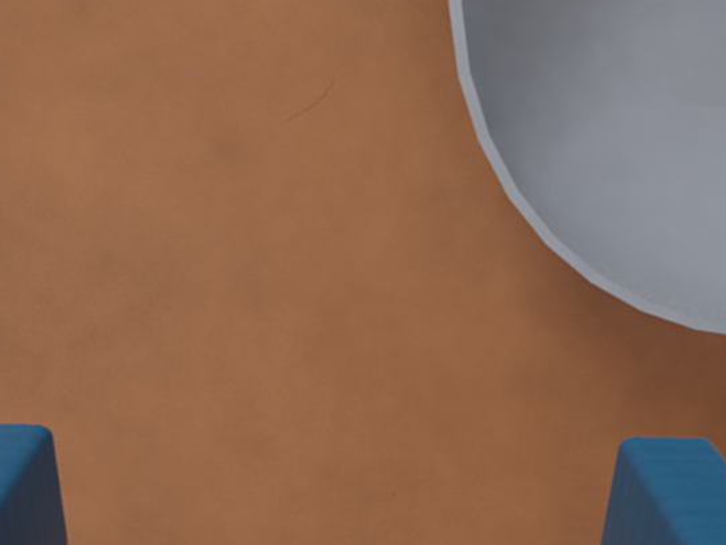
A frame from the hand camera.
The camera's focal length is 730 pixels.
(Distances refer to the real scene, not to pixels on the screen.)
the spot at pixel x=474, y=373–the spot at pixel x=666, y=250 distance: 8 centimeters.
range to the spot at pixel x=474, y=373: 28 centimeters.
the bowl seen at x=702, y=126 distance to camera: 25 centimeters.
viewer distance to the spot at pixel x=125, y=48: 24 centimeters.
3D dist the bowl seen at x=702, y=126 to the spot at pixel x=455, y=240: 9 centimeters.
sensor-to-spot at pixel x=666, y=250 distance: 23 centimeters.
